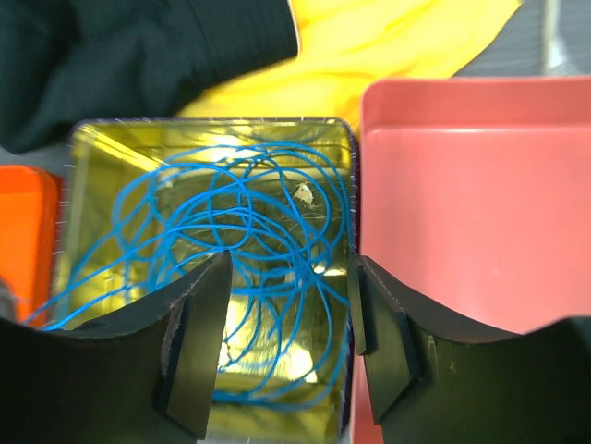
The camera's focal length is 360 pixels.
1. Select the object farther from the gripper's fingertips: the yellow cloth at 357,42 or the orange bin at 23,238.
the orange bin
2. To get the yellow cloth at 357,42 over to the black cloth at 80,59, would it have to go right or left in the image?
left
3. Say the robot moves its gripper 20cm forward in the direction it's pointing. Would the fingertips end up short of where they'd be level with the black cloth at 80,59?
no
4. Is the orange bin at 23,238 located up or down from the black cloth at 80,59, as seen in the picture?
down
